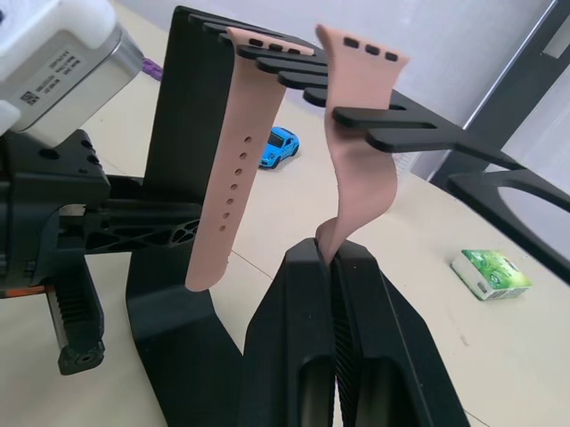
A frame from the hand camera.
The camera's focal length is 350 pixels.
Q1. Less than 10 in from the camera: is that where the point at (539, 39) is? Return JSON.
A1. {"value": false}

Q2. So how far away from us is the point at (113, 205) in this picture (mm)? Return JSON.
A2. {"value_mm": 132}

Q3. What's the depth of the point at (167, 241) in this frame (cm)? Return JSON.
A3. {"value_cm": 16.0}

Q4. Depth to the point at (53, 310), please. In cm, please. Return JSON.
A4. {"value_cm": 12.6}

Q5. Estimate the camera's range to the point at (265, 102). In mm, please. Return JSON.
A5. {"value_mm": 128}

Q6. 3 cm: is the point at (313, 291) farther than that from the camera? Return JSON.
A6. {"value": true}

